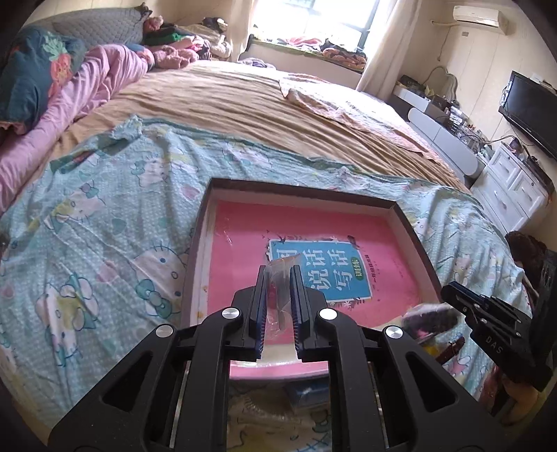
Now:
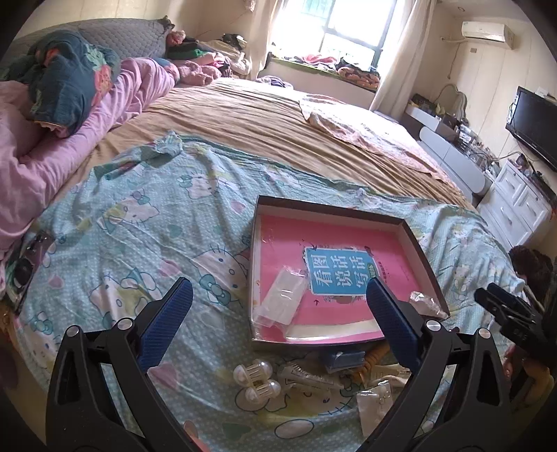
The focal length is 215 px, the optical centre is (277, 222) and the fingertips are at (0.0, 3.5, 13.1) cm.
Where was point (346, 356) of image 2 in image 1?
[314, 393]
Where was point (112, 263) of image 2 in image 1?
[54, 268]
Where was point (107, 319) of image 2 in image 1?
[48, 332]
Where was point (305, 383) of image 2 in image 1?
[262, 423]
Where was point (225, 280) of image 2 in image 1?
[166, 285]
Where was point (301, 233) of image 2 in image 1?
[267, 222]
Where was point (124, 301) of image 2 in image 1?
[63, 312]
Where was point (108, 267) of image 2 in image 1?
[51, 272]
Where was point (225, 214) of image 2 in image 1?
[173, 203]
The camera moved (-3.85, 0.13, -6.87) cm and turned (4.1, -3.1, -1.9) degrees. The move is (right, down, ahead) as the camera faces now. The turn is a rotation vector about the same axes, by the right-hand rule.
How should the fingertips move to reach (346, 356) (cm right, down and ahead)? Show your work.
In image 1: (314, 393)
Lens distortion: too large to triangulate
Estimated depth: about 18.1 cm
Right of the camera: about 7.0 cm
Down from the camera: about 13.9 cm
Offset = (right, down, depth) - fingertips = (7.0, 13.9, 18.1) - (0.0, 3.5, 13.1) = (7.0, 10.4, 5.0) cm
Would the fingertips close on that exact spot? no
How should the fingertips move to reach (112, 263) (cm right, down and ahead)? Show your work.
In image 1: (54, 268)
Lens distortion: too large to triangulate
Estimated depth: about 22.4 cm
Right of the camera: about -22.5 cm
Down from the camera: about 5.7 cm
Offset = (right, down, depth) - fingertips = (-22.5, 5.7, 22.4) - (0.0, 3.5, 13.1) = (-22.5, 2.2, 9.3) cm
Would the fingertips close on that exact spot? no
